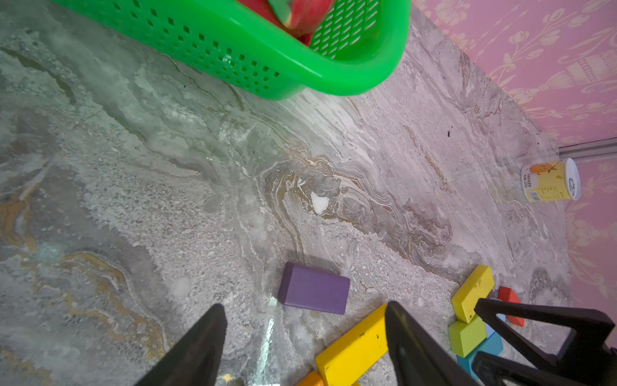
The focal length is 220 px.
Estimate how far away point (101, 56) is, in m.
0.140
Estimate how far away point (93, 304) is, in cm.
12.6
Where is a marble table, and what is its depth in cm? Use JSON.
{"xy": [167, 200], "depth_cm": 14.9}
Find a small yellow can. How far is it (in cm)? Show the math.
Pixel: (550, 180)
Opposite edges: (548, 163), (553, 201)
Size in the image = √((553 − 548)² + (201 − 163)²) = 38 px
True size ≈ 6.9 cm
Depth = focal length × true size / size in the image = 220 × 6.9 / 38 = 39.9 cm
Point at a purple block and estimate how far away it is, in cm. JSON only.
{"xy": [314, 288], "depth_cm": 17.9}
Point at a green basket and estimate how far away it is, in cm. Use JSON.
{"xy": [333, 79], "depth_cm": 10.6}
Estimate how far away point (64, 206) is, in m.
0.124
